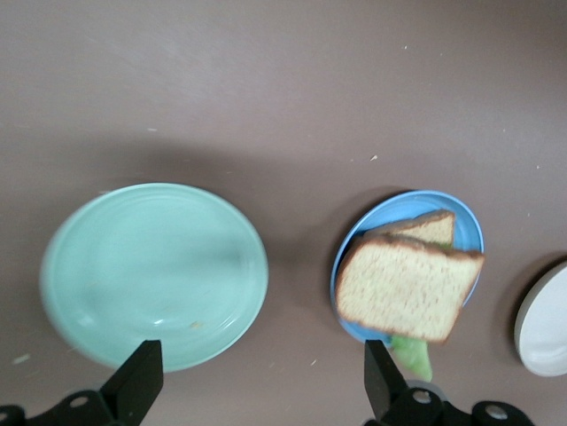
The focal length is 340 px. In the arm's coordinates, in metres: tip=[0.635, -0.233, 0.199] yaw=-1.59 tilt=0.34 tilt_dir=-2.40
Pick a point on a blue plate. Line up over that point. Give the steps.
Blue plate: at (410, 204)
Where the gripper would land: (229, 220)
Gap right in the picture ≈ 0.206 m
Gap up in the picture ≈ -0.005 m, ignoring height (the point only appears above the landing spot because of the viewpoint)
Picture right, in the arm's axes = (cos(yaw), sin(yaw)) = (cos(-1.59), sin(-1.59)) = (-0.019, -1.000)
Picture up, in the arm's axes = (-sin(yaw), cos(yaw)) = (1.000, -0.019)
Move = gap right × picture right + gap up × picture up = 0.206 × (-0.019, -1.000) + (-0.005) × (1.000, -0.019) = (-0.009, -0.206) m
Target = tip + move = (0.635, -0.233) + (-0.009, -0.206) = (0.626, -0.439) m
Distance to move = √((-0.009)² + (-0.206)²) = 0.206 m
Lined up before moving (within 0.02 m)? 0.206 ≥ 0.02, so no
